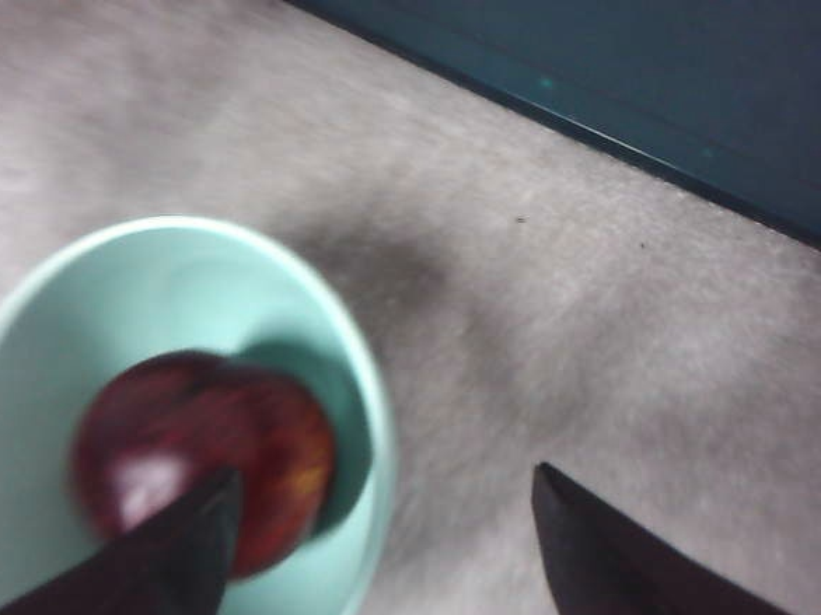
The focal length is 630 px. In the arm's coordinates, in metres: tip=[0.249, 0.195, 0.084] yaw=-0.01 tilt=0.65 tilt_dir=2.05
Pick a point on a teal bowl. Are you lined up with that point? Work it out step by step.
Teal bowl: at (146, 287)
Spot straight below the gripper: (458, 477)
Error right in the image ~ -0.083 m
Error up in the image ~ 0.053 m
Image right, in the arm's axes = (cos(yaw), sin(yaw)) = (cos(-0.01), sin(-0.01)) = (1.000, -0.010)
Image up, in the arm's axes = (-sin(yaw), cos(yaw)) = (0.010, 1.000)
Move = error right * image right + error up * image up = -0.083 * (1.000, -0.010) + 0.053 * (0.010, 1.000) = (-0.082, 0.054) m
New position = tip + move = (0.249, 0.195) + (-0.082, 0.054) = (0.167, 0.249) m
Length of the move = sqrt((-0.082)**2 + 0.054**2) = 0.098 m
Lined up (within 0.02 m)? 0.098 >= 0.02, so no
